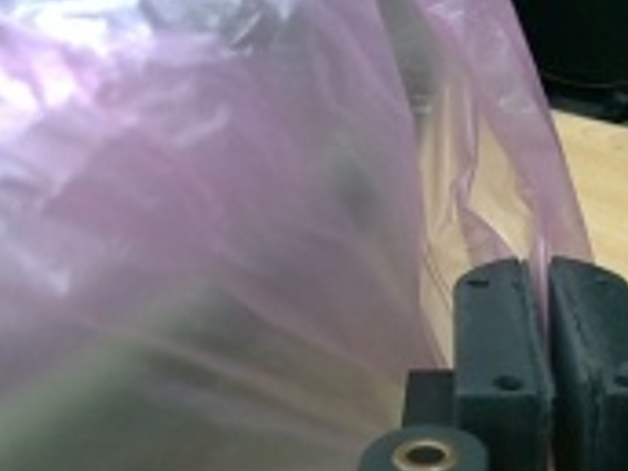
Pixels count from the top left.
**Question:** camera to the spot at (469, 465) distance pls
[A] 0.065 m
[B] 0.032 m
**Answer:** A

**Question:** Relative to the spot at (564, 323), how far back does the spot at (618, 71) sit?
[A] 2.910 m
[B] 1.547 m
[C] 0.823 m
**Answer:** B

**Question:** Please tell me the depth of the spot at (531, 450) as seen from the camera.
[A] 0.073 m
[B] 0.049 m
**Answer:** A

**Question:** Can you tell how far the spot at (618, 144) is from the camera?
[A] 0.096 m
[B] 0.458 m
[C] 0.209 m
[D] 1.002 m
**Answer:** B

